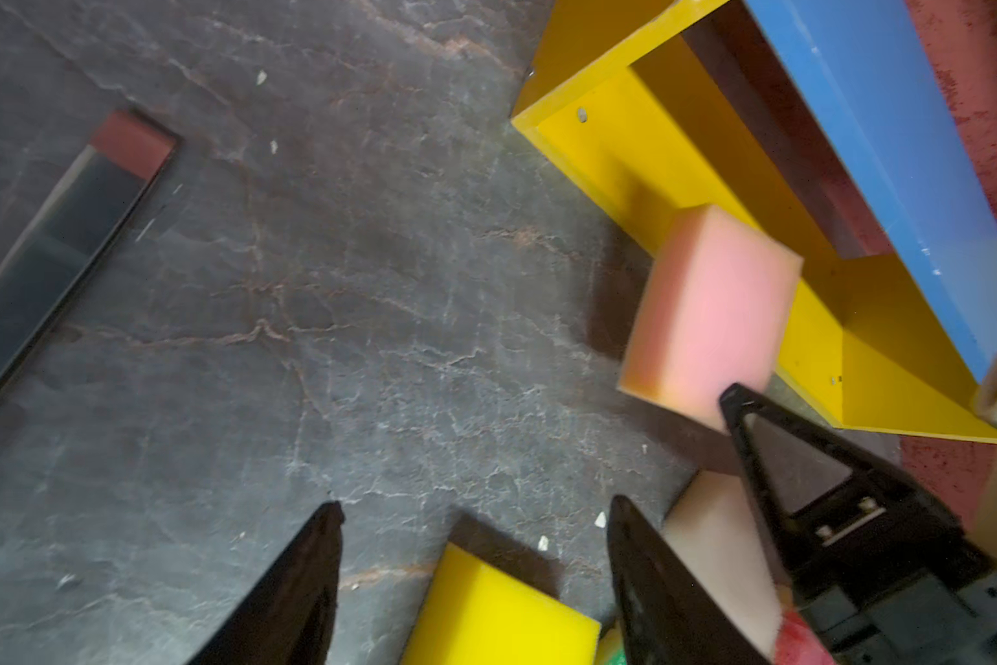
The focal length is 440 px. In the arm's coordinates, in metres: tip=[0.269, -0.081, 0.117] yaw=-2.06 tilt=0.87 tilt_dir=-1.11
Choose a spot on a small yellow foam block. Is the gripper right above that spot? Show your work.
Small yellow foam block: at (486, 620)
Where the gripper would land: (318, 452)
Offset right in the picture ≈ 0.065 m
Offset up in the picture ≈ -0.065 m
Picture right, in the arm's axes = (cos(yaw), sin(yaw)) = (cos(-2.06), sin(-2.06)) = (-0.470, -0.883)
Picture up, in the arm's axes = (-sin(yaw), cos(yaw)) = (0.883, -0.470)
Move = offset right · picture right + offset up · picture up = 0.065 · (-0.470, -0.883) + (-0.065) · (0.883, -0.470) = (-0.088, -0.027) m
Goal = tip + move = (0.269, -0.081) + (-0.088, -0.027) = (0.181, -0.108) m
Length of the move = √((-0.088)² + (-0.027)²) = 0.092 m
Lined up (within 0.02 m)? 0.092 ≥ 0.02, so no
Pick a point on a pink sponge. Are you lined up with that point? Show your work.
Pink sponge: at (719, 293)
Where the gripper would land: (318, 452)
Offset right in the picture ≈ 0.175 m
Offset up in the picture ≈ 0.067 m
Picture right, in the arm's axes = (cos(yaw), sin(yaw)) = (cos(-2.06), sin(-2.06)) = (-0.470, -0.883)
Picture up, in the arm's axes = (-sin(yaw), cos(yaw)) = (0.883, -0.470)
Move = offset right · picture right + offset up · picture up = 0.175 · (-0.470, -0.883) + 0.067 · (0.883, -0.470) = (-0.023, -0.186) m
Goal = tip + move = (0.269, -0.081) + (-0.023, -0.186) = (0.246, -0.267) m
Length of the move = √((-0.023)² + (-0.186)²) = 0.187 m
Lined up (within 0.02 m)? 0.187 ≥ 0.02, so no
